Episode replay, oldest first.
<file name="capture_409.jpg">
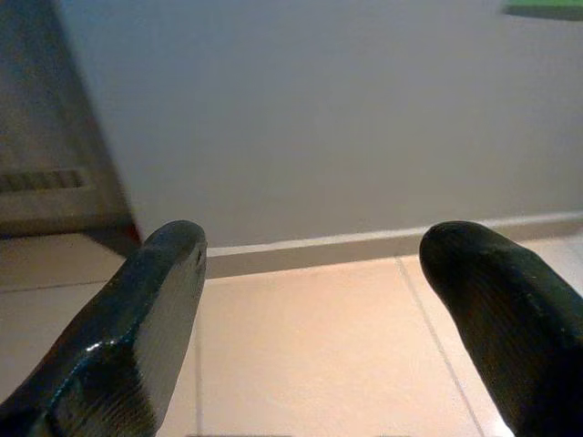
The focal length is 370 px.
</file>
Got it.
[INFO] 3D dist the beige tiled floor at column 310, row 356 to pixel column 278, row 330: 3.7 in.
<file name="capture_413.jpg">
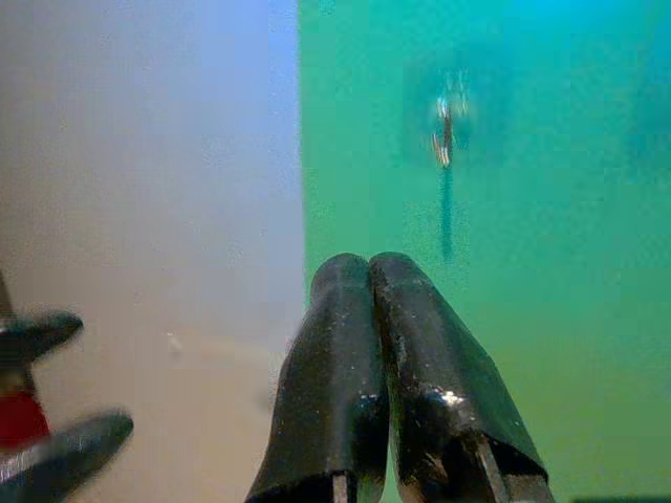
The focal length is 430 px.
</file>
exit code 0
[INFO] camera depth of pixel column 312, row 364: 2.4 in.
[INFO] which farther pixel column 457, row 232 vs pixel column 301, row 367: Pixel column 457, row 232.
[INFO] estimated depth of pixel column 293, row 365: 2.5 in.
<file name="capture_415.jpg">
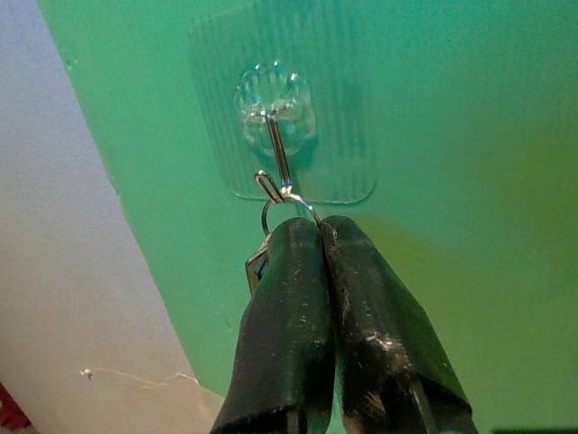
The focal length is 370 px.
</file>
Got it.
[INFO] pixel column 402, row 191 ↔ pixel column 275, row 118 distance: 1.8 in.
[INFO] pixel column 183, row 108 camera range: 5.1 in.
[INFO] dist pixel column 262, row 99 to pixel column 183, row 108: 1.3 in.
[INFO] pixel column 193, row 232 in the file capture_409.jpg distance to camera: 3.7 in.
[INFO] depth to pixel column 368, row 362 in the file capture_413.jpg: 2.4 in.
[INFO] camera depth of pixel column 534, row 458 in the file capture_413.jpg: 2.4 in.
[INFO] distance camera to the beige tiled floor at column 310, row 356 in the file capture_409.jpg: 32.1 in.
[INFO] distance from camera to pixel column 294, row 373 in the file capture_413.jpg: 2.4 in.
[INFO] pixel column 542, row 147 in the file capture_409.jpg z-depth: 31.1 in.
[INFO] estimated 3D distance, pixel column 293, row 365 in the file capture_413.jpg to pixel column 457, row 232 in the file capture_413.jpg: 6.0 in.
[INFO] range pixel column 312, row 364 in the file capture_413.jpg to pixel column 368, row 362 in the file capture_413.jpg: 0.3 in.
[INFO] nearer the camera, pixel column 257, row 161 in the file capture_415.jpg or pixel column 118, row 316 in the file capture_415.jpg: Pixel column 257, row 161 in the file capture_415.jpg.
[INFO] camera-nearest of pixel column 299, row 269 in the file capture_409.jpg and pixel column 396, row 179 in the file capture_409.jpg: Pixel column 396, row 179 in the file capture_409.jpg.
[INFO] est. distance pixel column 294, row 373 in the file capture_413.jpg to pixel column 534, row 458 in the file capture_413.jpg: 1.4 in.
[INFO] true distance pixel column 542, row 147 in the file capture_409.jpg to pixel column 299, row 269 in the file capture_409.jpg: 24.4 in.
